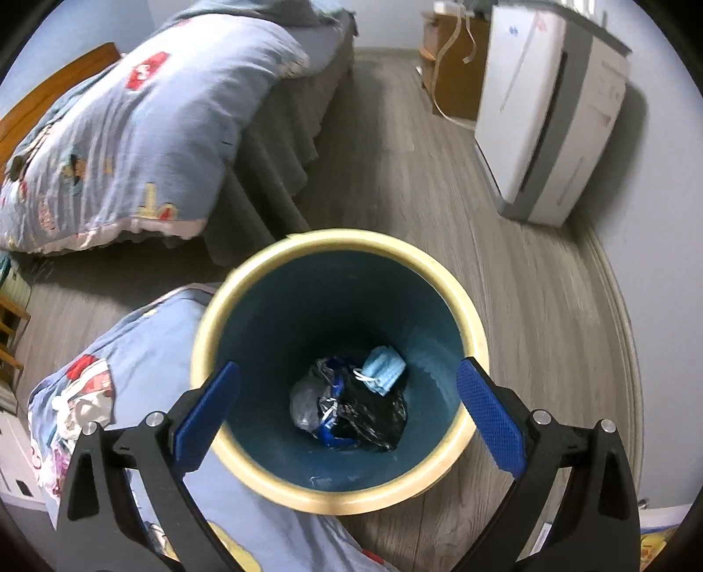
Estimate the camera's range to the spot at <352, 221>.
648 mm

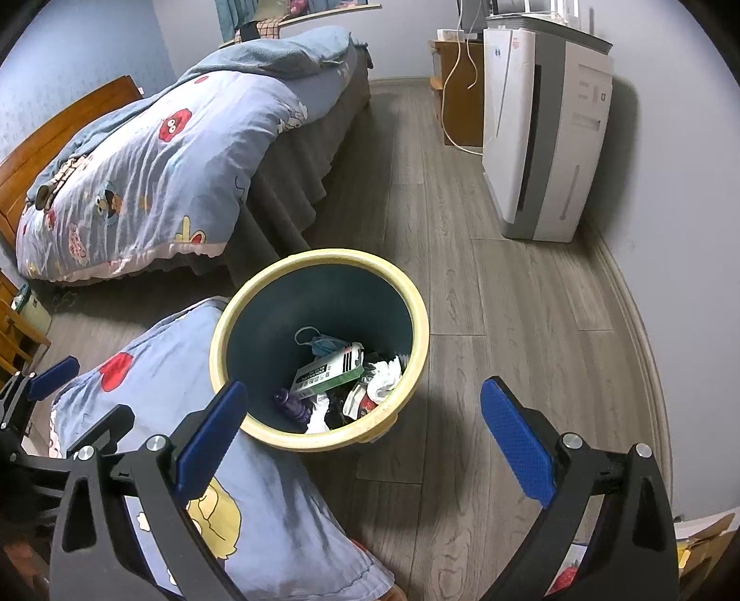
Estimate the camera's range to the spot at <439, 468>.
428 mm

